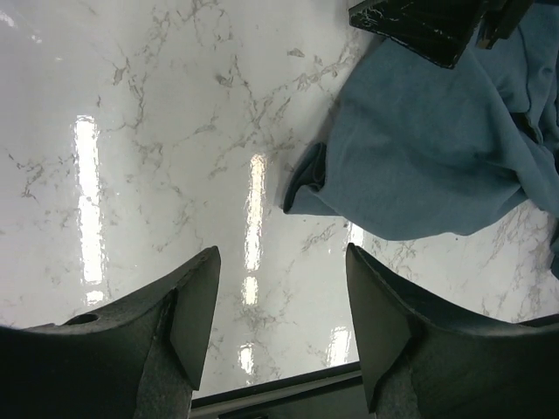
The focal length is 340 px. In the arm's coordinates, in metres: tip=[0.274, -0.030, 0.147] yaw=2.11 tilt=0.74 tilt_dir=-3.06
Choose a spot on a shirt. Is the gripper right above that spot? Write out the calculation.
Shirt: pixel (437, 148)
Spot straight below the gripper: (218, 198)
Gap right in the image ≈ 0.213 m
Gap up in the image ≈ 0.035 m
Image right, in the arm's axes = (cos(yaw), sin(yaw)) = (cos(2.11), sin(2.11)) = (-0.513, 0.858)
Image up, in the arm's axes = (-sin(yaw), cos(yaw)) = (-0.858, -0.513)
Move = gap right · image right + gap up · image up = 0.213 · (-0.513, 0.858) + 0.035 · (-0.858, -0.513) = (-0.139, 0.165) m
New position = tip + move = (0.274, -0.030) + (-0.139, 0.165) = (0.135, 0.135) m
Distance to move = √((-0.139)² + 0.165²) = 0.216 m
Lined up (within 0.02 m)? 0.216 ≥ 0.02, so no
